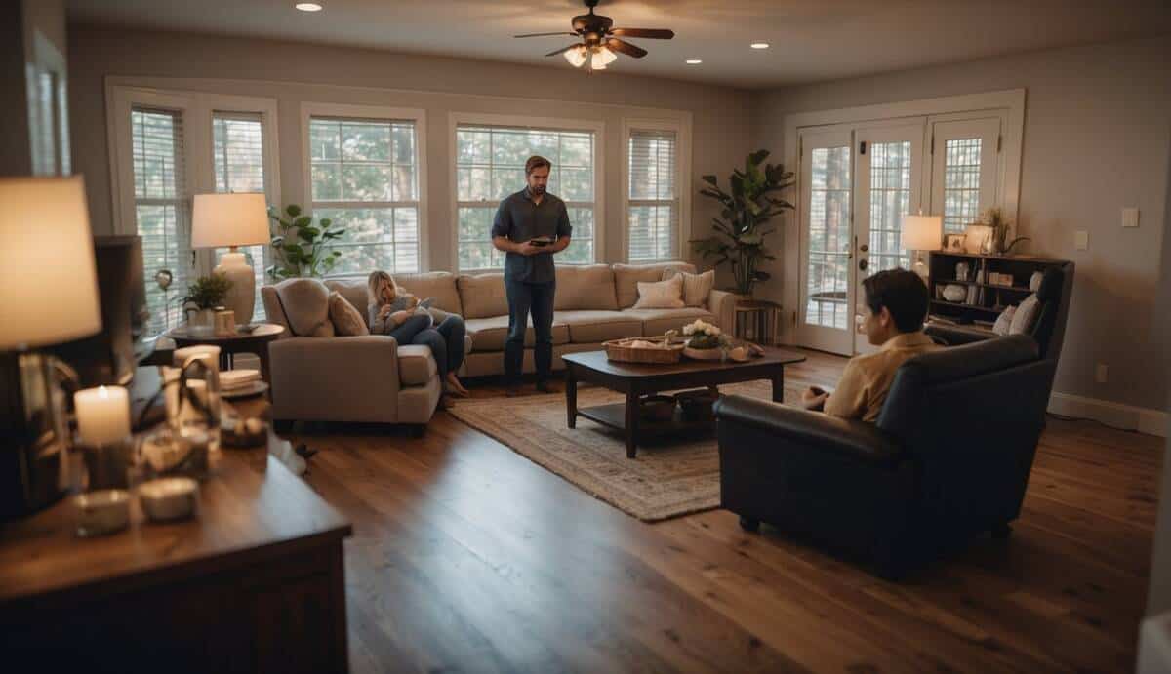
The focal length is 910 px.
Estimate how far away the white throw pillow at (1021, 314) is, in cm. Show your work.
Edges: (1033, 294), (1015, 334)
Actual size ≈ 25.5 cm
Size in the image = √((1033 - 1015)² + (334 - 294)²) = 44 px
Depth = focal length × actual size / size in the image = 910 × 25.5 / 44 = 527.4 cm
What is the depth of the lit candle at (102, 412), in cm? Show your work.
Edges: (102, 385), (102, 445)
Actual size ≈ 13.2 cm
Size in the image = 445 - 385 = 60 px
Depth = focal length × actual size / size in the image = 910 × 13.2 / 60 = 200.2 cm
